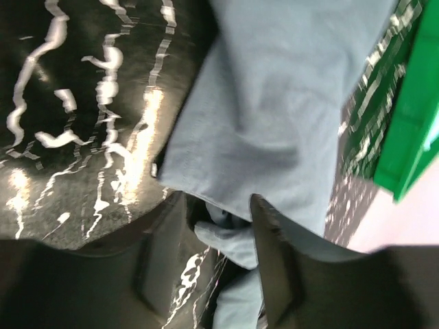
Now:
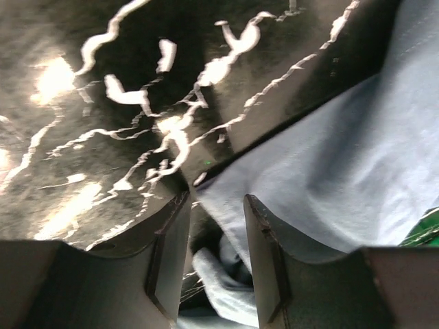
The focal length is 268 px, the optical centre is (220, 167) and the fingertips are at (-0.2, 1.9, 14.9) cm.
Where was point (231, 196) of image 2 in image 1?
[184, 169]
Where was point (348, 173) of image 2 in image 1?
[246, 103]
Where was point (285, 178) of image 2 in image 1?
[215, 134]
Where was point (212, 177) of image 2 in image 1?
[162, 163]
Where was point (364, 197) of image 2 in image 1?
[269, 112]
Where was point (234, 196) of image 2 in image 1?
[186, 167]
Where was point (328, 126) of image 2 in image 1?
[218, 79]
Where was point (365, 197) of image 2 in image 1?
[270, 112]
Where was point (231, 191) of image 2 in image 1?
[181, 165]
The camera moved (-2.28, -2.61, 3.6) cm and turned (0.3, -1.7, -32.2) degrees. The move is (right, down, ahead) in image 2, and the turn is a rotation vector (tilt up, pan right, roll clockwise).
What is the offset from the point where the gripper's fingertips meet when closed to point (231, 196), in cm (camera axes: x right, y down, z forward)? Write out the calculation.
Match in image 1: (184, 169)
Lens distortion: small
With the camera's turn undone = (184, 169) rotated by (-0.3, 1.7, 32.2) degrees = (196, 153)
Parallax in y = 153 - 196 = -43 px
Pixels from centre = 153 - 167 = -14 px
Depth = (focal length * move down - pixels from centre * move ahead) / parallax = (268 * (-2.61) - (-14) * 3.6) / (-43) = (-699.48 - (-50.4)) / (-43) = -649.08 / (-43) = 15.1 cm
Right of the camera = (x - centre x) * depth / focal length = (231 - 220) * 15.1 / 268 = 0.6 cm
Down from the camera = (y - centre y) * depth / focal length = (196 - 167) * 15.1 / 268 = 1.6 cm
From the fingertips = (right, down, depth) - fingertips = (0.6, 1.6, 15.1) - (-0.2, 1.9, 14.9) = (0.8, -0.3, 0.2) cm
Between the fingers? yes
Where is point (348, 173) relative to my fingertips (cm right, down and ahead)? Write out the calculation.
Match in image 1: (246, 103)
Lens distortion: small
With the camera's turn undone = (246, 103) rotated by (-0.3, 1.7, 32.2) degrees = (284, 130)
Parallax in x = 284 - 348 = -64 px
Pixels from centre = 284 - 220 = 64 px
Depth = (focal length * move right - pixels from centre * move ahead) / parallax = (268 * (-2.28) - 64 * 3.6) / (-64) = (-611.04 - 230.4) / (-64) = -841.44 / (-64) = 13.1 cm
Right of the camera = (x - centre x) * depth / focal length = (348 - 220) * 13.1 / 268 = 6.3 cm
Down from the camera = (y - centre y) * depth / focal length = (173 - 167) * 13.1 / 268 = 0.3 cm
From the fingertips = (right, down, depth) - fingertips = (6.3, 0.3, 13.1) - (-0.2, 1.9, 14.9) = (6.5, -1.6, -1.8) cm
Between the fingers? no
